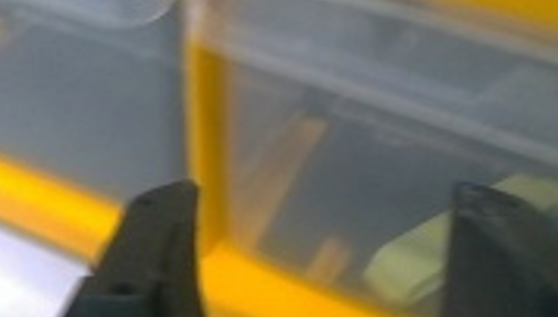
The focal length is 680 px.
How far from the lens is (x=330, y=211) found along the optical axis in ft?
0.471

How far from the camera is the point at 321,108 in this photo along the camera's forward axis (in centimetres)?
12.8

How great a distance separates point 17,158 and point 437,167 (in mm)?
119

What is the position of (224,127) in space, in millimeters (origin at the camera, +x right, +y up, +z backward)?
(-11, 6, -143)

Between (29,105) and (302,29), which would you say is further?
(29,105)

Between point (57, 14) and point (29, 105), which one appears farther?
point (29, 105)

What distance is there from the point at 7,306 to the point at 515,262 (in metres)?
0.152

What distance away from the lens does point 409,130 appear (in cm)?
12.2

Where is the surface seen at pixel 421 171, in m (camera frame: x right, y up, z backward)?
(0.026, -0.002, -0.127)

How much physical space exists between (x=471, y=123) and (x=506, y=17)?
0.018 metres

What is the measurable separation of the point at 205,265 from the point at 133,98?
1.78 inches

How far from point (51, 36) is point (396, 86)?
79mm

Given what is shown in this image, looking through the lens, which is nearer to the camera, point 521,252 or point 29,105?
point 521,252

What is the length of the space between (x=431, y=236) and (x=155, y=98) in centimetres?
6.4

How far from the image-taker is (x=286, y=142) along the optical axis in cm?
13.7

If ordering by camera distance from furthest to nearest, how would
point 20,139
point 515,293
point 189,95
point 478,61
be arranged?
point 20,139, point 189,95, point 478,61, point 515,293

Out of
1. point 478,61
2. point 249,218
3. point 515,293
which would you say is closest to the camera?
point 515,293

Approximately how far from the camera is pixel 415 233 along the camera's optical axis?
5.40 inches

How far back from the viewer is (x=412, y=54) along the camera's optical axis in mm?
109

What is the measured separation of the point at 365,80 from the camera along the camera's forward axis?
11.6 cm

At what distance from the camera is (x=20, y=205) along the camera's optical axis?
186 millimetres

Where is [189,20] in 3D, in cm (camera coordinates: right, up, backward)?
(-1.6, 2.4, -12.3)

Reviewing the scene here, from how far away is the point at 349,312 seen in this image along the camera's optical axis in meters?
0.159
